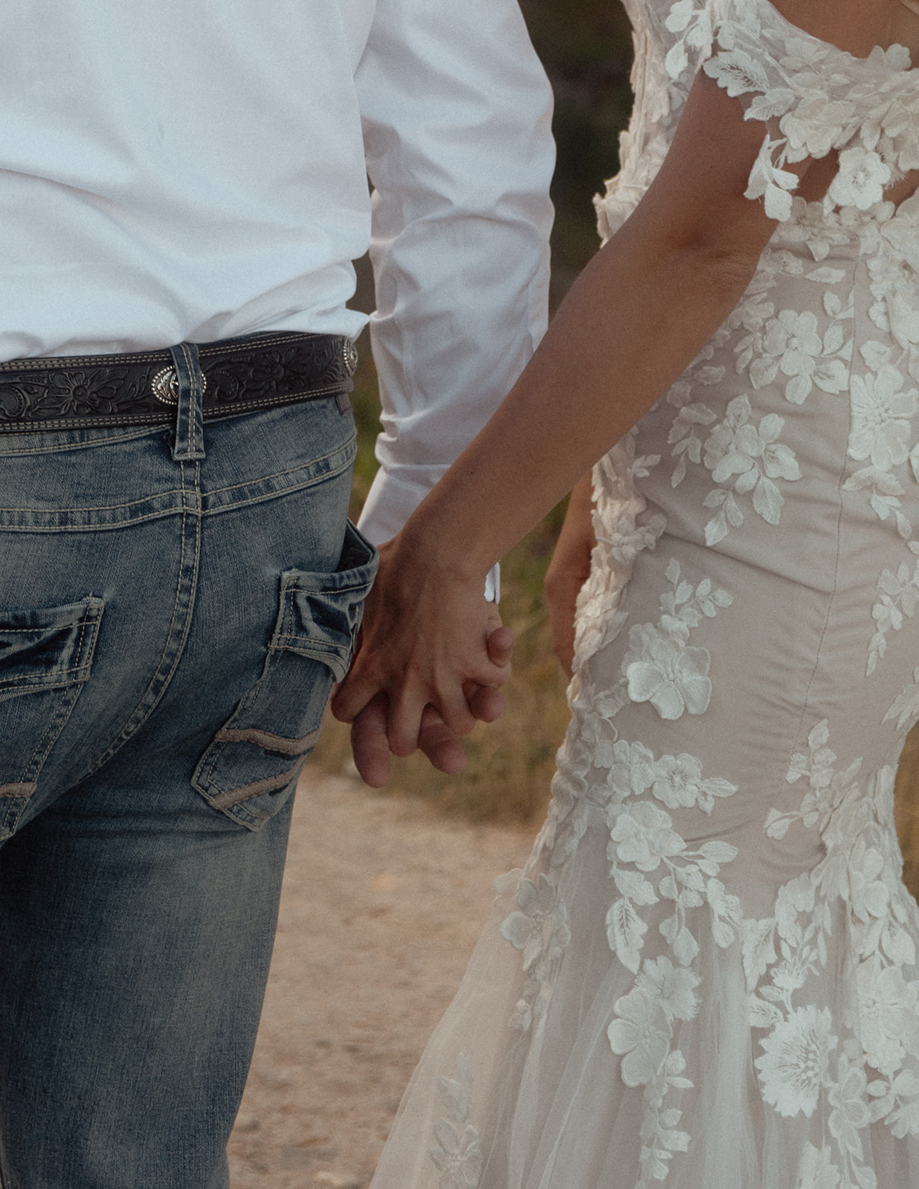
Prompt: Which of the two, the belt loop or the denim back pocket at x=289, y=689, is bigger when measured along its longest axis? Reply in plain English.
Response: Between the belt loop and the denim back pocket at x=289, y=689, the physically larger object is the denim back pocket.

